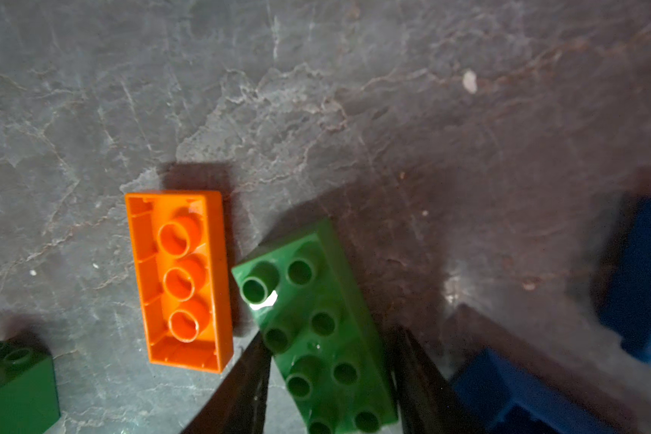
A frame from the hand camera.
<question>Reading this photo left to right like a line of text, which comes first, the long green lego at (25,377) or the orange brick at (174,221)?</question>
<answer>the long green lego</answer>
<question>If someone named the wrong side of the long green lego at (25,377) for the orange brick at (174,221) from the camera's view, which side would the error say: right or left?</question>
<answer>left</answer>
